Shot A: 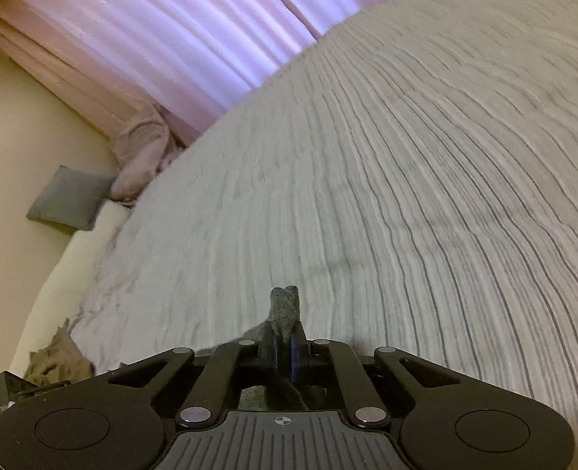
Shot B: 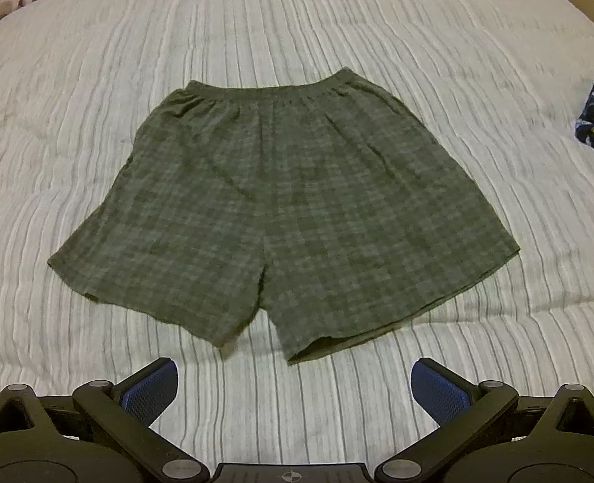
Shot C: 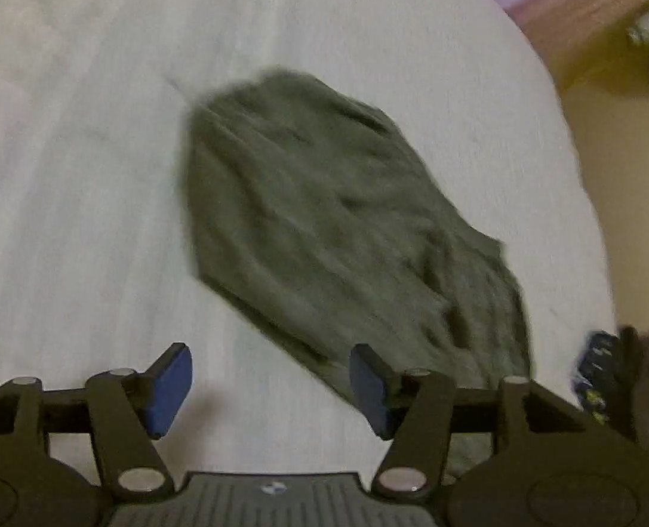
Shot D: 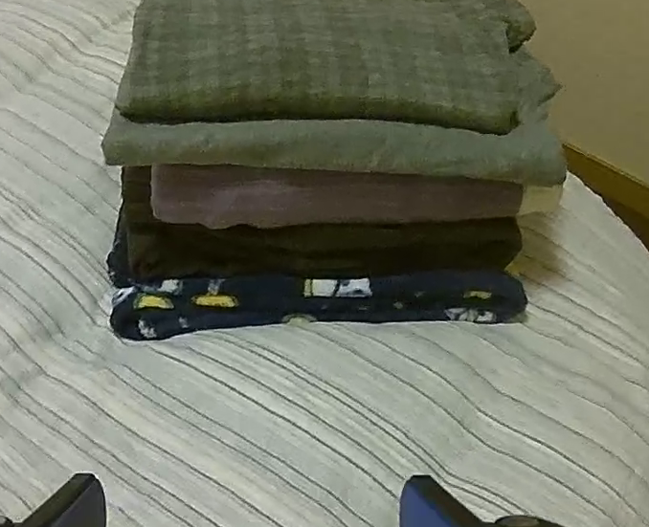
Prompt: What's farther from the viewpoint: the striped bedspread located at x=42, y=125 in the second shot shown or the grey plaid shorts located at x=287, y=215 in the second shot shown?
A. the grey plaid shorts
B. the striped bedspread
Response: B.

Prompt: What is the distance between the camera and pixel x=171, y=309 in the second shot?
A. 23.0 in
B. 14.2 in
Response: B.

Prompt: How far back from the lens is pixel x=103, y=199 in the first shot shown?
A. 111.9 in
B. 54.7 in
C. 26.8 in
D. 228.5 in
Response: B.

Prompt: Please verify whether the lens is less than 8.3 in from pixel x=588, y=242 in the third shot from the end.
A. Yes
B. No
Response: B.

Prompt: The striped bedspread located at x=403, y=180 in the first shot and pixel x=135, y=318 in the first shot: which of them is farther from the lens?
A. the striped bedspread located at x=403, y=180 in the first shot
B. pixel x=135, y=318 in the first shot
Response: B.

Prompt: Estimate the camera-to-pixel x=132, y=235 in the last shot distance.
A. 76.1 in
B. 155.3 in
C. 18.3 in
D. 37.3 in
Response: C.

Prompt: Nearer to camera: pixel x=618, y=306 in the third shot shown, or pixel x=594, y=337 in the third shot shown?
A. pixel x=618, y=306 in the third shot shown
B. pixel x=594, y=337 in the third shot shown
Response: B.

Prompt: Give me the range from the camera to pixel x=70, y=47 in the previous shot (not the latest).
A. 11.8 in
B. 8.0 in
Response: B.

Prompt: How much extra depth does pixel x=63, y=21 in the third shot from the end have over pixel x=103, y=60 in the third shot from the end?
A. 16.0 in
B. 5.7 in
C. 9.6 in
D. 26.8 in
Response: B.

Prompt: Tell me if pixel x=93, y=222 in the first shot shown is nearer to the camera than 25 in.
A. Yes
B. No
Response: B.

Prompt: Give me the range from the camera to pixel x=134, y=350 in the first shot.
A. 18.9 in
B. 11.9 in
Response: A.

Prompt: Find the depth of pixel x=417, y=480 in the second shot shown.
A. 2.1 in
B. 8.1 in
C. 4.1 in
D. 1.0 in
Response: A.

